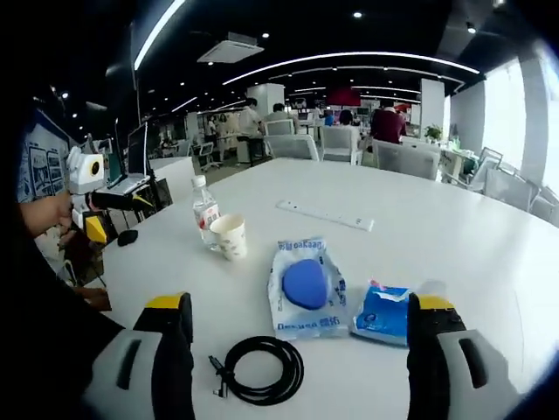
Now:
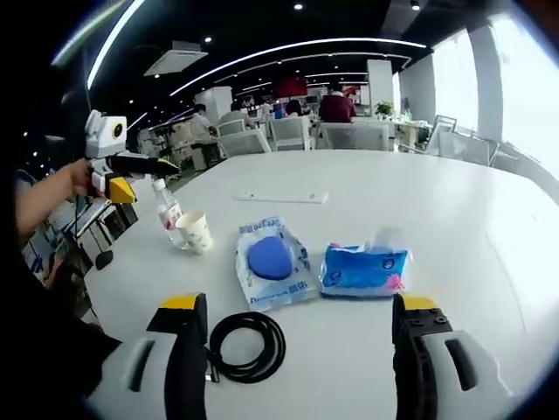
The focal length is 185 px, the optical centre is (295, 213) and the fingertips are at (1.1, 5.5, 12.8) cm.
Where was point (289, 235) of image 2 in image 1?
[329, 262]
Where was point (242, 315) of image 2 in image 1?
[263, 338]
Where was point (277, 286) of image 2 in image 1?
[307, 316]
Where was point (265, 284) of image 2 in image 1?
[296, 312]
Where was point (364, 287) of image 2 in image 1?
[397, 335]
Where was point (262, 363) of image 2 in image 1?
[276, 390]
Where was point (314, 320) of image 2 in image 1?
[339, 358]
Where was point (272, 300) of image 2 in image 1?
[300, 331]
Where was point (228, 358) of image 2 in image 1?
[242, 378]
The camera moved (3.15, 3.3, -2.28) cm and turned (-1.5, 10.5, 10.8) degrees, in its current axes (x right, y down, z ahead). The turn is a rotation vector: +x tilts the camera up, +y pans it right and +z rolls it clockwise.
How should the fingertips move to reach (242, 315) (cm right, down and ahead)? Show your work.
In image 1: (263, 338)
Lens distortion: too large to triangulate
Depth ≈ 24.3 cm
Right of the camera ≈ -8.0 cm
Down from the camera ≈ 15.4 cm
From the fingertips = (right, down, depth) - fingertips = (-8.0, 15.4, 24.3) - (1.1, 5.5, 12.8) = (-9.1, 9.9, 11.5) cm
Between the fingers? no
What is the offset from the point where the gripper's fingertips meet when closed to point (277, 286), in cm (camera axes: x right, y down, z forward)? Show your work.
In image 1: (307, 316)
Lens distortion: too large to triangulate
Depth ≈ 28.5 cm
Right of the camera ≈ -2.9 cm
Down from the camera ≈ 11.8 cm
From the fingertips = (right, down, depth) - fingertips = (-2.9, 11.8, 28.5) - (1.1, 5.5, 12.8) = (-4.0, 6.3, 15.7) cm
Between the fingers? no
